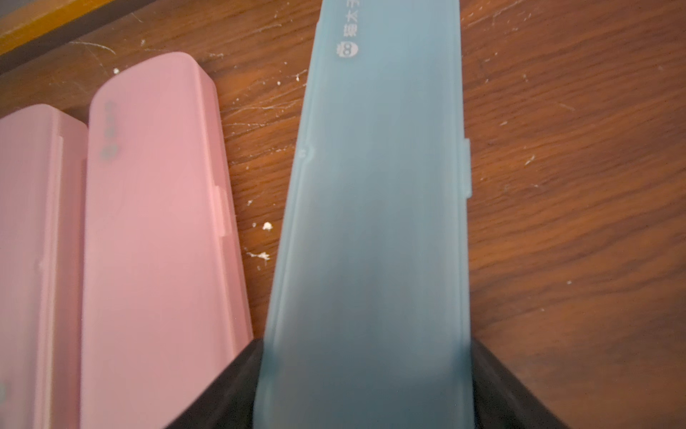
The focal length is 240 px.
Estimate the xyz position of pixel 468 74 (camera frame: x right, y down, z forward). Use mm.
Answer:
(66, -74, 137)

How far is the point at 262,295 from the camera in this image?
123 millimetres

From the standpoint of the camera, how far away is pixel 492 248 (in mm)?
112

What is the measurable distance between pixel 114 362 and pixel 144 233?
5.5 centimetres

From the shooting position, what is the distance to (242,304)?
4.63 inches

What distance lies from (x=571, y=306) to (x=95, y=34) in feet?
1.21

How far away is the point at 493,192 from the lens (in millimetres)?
118

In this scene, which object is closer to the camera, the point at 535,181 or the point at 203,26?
the point at 535,181

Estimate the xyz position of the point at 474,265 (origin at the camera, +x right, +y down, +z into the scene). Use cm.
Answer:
(5.6, 2.2, 11.1)

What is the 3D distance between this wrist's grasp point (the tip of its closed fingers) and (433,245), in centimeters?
5.1

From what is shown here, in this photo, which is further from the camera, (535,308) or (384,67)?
(384,67)

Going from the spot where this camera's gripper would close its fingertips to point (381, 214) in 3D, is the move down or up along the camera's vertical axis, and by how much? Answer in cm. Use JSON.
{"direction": "up", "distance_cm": 5.1}

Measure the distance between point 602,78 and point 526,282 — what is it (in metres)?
0.11

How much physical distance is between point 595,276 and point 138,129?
245mm

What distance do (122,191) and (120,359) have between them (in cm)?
8.0

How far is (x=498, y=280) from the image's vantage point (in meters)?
0.11

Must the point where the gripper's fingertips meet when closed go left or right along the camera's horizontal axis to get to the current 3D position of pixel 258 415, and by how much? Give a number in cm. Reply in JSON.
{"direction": "left", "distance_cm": 3.1}

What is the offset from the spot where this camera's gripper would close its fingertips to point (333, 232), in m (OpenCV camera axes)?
(-0.008, -0.044, 0.006)

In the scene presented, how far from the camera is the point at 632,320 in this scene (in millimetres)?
97

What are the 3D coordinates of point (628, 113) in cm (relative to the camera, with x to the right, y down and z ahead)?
(13.5, -4.7, 11.7)

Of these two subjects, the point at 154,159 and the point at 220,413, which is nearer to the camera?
the point at 220,413

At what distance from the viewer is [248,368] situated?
0.08 meters

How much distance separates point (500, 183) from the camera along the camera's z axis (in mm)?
119

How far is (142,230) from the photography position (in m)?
0.12

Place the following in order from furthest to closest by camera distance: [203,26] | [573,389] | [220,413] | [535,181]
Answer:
[203,26]
[535,181]
[573,389]
[220,413]

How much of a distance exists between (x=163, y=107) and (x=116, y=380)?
0.436 feet

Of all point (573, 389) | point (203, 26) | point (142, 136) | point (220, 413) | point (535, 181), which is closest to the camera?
point (220, 413)
